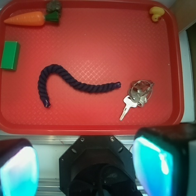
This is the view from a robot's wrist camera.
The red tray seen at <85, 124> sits 278 millimeters from the camera.
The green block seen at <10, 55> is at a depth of 268 millimeters.
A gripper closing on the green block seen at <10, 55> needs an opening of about 32 millimeters.
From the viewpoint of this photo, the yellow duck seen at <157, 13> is 287 millimeters away.
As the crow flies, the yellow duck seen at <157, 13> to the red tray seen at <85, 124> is 295 millimeters.
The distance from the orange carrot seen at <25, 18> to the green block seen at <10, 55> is 86 millimeters.
